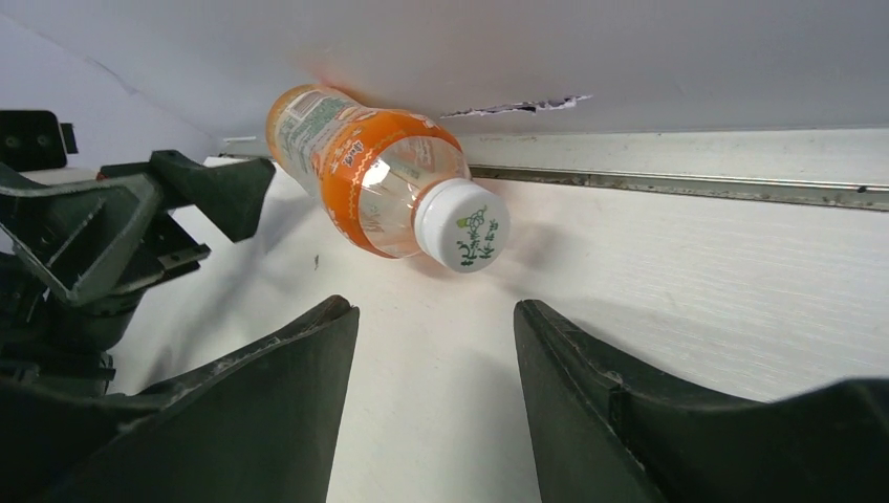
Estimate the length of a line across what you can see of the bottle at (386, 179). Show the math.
Real size ≈ 5.7 cm
Edge pixels: (366, 249), (407, 112)
Apparent size = √((407 − 366)² + (249 − 112)²) = 143 px
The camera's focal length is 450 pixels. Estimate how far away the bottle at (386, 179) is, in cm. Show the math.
Distance from the camera = focal length × real size ÷ apparent size = 450 × 5.7 ÷ 143 = 17.9 cm
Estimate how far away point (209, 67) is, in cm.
40.8
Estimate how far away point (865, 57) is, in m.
0.116
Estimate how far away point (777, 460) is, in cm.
4.1
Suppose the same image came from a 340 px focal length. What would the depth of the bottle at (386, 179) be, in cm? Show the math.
Distance from the camera = focal length × real size ÷ apparent size = 340 × 5.7 ÷ 143 = 13.6 cm
